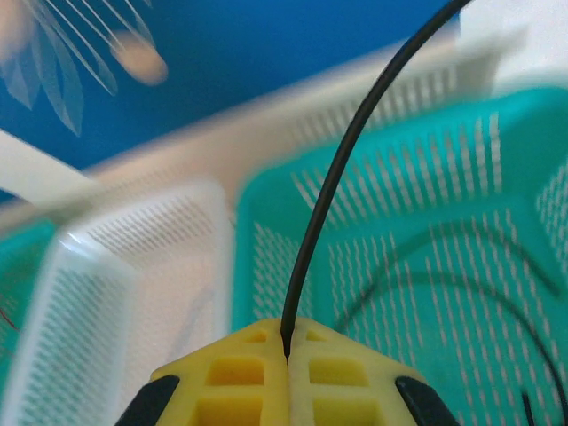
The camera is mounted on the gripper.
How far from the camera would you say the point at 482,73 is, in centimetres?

Roughly 28.4 cm.

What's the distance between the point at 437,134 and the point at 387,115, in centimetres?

Roughly 7.4 cm.

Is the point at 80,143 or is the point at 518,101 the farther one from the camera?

The point at 80,143.

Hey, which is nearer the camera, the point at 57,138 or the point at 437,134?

The point at 437,134.

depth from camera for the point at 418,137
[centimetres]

Roughly 26.3 cm.

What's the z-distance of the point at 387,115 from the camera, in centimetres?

Roughly 32.4 cm.

